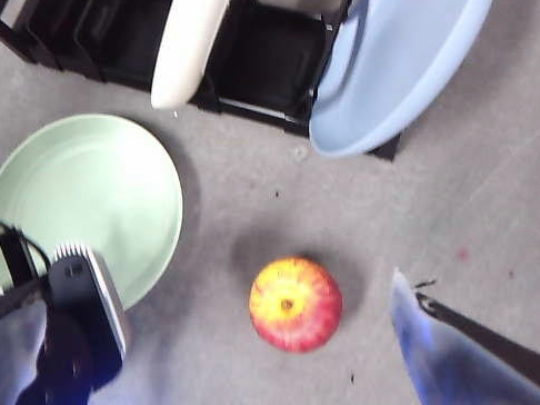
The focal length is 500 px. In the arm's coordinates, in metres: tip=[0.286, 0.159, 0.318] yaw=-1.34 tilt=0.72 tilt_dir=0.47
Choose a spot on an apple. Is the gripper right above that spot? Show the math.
Apple: at (297, 304)
Spot straight below the gripper: (292, 345)
Error right in the picture ≈ 0.008 m
Error up in the picture ≈ 0.025 m
Picture right, in the arm's axes = (cos(yaw), sin(yaw)) = (cos(-1.34), sin(-1.34)) = (0.229, -0.973)
Picture up, in the arm's axes = (-sin(yaw), cos(yaw)) = (0.973, 0.229)
Move = error right × picture right + error up × picture up = 0.008 × (0.229, -0.973) + 0.025 × (0.973, 0.229) = (0.026, -0.002) m
Goal = tip + move = (0.286, 0.159) + (0.026, -0.002) = (0.312, 0.157) m
Length of the move = √(0.026² + (-0.002)²) = 0.026 m
Lined up (within 0.02 m)? 0.026 ≥ 0.02, so no
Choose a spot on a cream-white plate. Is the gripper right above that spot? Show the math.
Cream-white plate: at (198, 10)
Spot straight below the gripper: (292, 345)
Error right in the picture ≈ -0.042 m
Error up in the picture ≈ 0.194 m
Picture right, in the arm's axes = (cos(yaw), sin(yaw)) = (cos(-1.34), sin(-1.34)) = (0.229, -0.973)
Picture up, in the arm's axes = (-sin(yaw), cos(yaw)) = (0.973, 0.229)
Move = error right × picture right + error up × picture up = -0.042 × (0.229, -0.973) + 0.194 × (0.973, 0.229) = (0.179, 0.085) m
Goal = tip + move = (0.286, 0.159) + (0.179, 0.085) = (0.465, 0.244) m
Length of the move = √(0.179² + 0.085²) = 0.198 m
Lined up (within 0.02 m)? 0.198 ≥ 0.02, so no
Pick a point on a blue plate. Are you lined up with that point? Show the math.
Blue plate: at (416, 39)
Spot straight below the gripper: (292, 345)
Error right in the picture ≈ 0.098 m
Error up in the picture ≈ 0.199 m
Picture right, in the arm's axes = (cos(yaw), sin(yaw)) = (cos(-1.34), sin(-1.34)) = (0.229, -0.973)
Picture up, in the arm's axes = (-sin(yaw), cos(yaw)) = (0.973, 0.229)
Move = error right × picture right + error up × picture up = 0.098 × (0.229, -0.973) + 0.199 × (0.973, 0.229) = (0.216, -0.050) m
Goal = tip + move = (0.286, 0.159) + (0.216, -0.050) = (0.502, 0.109) m
Length of the move = √(0.216² + (-0.050)²) = 0.222 m
Lined up (within 0.02 m)? 0.222 ≥ 0.02, so no
